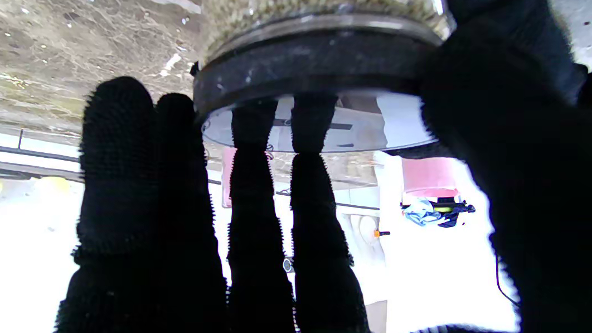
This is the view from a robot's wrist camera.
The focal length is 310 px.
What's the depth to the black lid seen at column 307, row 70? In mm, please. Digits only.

81

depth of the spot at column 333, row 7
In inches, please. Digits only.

3.2

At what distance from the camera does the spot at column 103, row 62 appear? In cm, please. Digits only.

22.4

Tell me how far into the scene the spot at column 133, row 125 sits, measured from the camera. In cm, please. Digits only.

7.7

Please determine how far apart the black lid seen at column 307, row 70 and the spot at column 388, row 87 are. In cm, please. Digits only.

2.1

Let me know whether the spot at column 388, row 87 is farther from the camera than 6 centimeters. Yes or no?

yes

